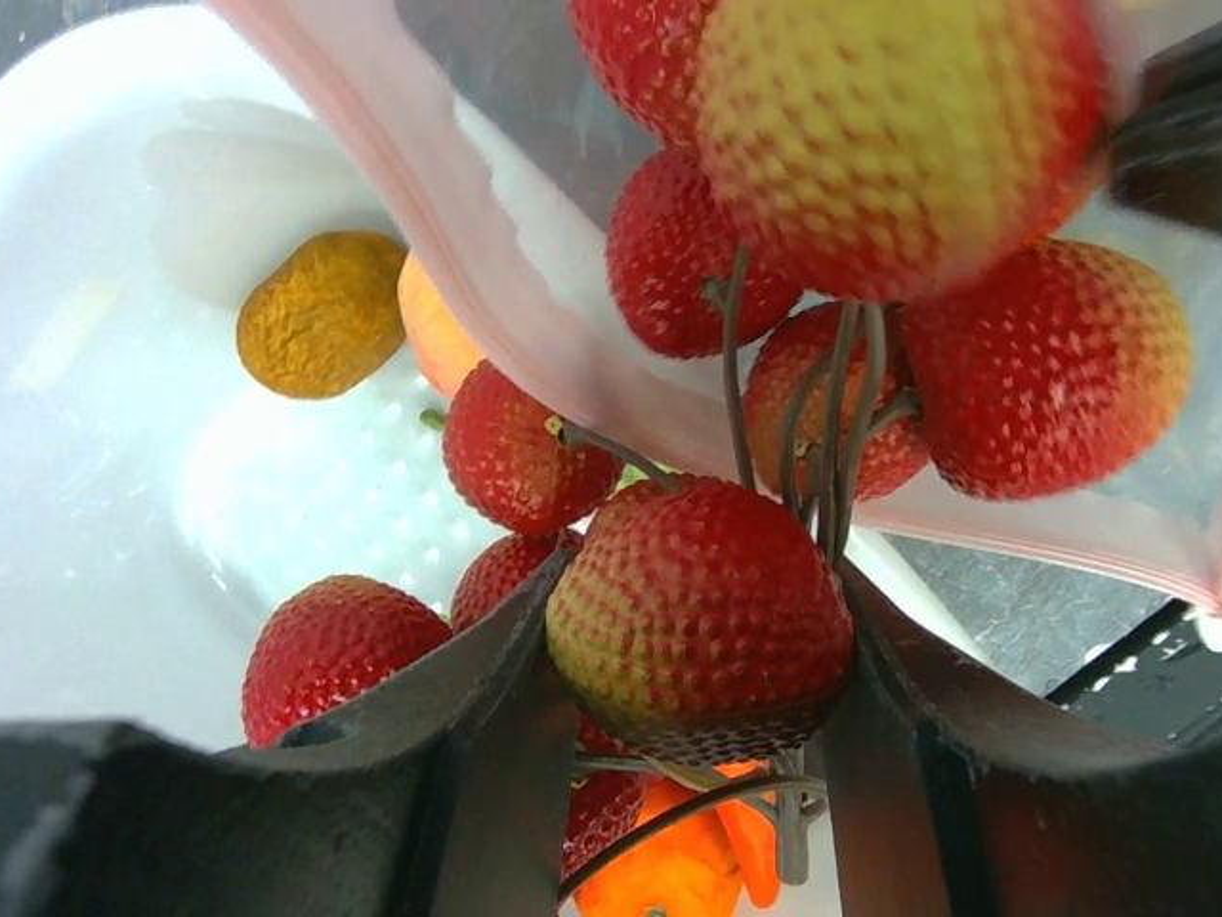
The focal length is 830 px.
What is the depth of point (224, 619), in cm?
35.8
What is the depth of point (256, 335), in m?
0.276
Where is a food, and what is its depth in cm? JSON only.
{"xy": [317, 323], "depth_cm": 27.4}
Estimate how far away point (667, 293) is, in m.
0.132
